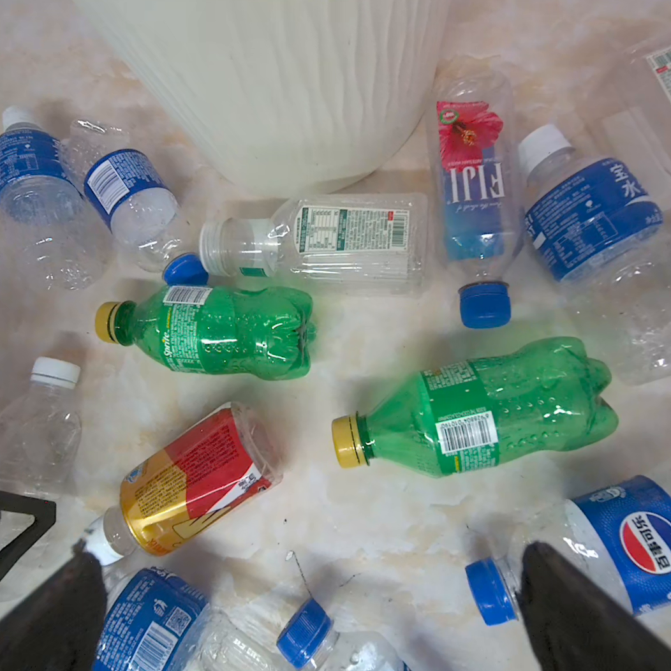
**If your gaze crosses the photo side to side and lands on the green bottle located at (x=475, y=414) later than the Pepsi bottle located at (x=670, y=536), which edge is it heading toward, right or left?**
Left.

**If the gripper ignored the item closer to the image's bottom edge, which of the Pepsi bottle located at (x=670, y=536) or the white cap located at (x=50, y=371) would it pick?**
The white cap.

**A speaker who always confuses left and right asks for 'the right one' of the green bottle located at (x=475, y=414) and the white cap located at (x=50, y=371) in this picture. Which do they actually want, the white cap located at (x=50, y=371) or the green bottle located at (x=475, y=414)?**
The white cap.

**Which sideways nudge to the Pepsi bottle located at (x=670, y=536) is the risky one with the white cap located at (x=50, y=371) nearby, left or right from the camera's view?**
Left.

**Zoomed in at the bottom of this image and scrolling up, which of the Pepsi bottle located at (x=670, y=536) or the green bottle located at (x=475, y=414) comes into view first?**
The Pepsi bottle.

